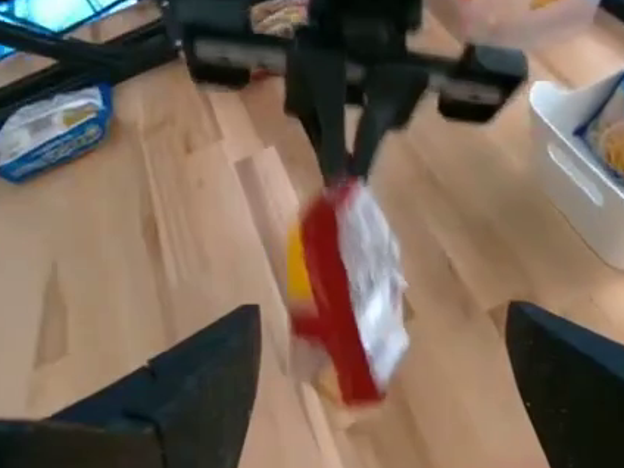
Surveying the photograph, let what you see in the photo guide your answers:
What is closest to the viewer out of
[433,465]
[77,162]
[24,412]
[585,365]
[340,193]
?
[585,365]

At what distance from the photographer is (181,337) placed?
1.267 ft

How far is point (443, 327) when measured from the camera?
1.092 ft

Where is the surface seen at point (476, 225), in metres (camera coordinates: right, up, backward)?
(0.130, 0.006, -0.371)

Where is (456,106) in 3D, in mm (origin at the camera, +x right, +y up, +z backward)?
(89, 78, -289)

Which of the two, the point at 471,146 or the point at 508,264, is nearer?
the point at 508,264

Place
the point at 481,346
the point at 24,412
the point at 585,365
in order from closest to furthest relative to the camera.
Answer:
the point at 585,365
the point at 481,346
the point at 24,412

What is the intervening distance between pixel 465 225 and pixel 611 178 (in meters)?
0.12

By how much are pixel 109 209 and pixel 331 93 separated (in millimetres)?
334

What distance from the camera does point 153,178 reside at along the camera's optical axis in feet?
1.64

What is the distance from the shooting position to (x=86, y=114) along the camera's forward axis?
1.765ft

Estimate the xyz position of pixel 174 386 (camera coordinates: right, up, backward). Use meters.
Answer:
(-0.019, -0.021, -0.067)

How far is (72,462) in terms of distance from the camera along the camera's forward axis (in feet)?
0.14

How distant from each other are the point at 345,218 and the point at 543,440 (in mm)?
117

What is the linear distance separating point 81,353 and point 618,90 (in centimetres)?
46.3

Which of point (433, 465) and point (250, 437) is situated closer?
point (433, 465)

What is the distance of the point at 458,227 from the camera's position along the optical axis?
374 millimetres

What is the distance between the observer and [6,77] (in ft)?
2.25

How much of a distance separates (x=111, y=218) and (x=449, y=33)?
399 millimetres

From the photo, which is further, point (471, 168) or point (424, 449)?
point (471, 168)

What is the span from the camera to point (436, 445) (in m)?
0.29

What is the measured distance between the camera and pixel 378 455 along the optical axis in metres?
0.30

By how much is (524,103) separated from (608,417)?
415 millimetres
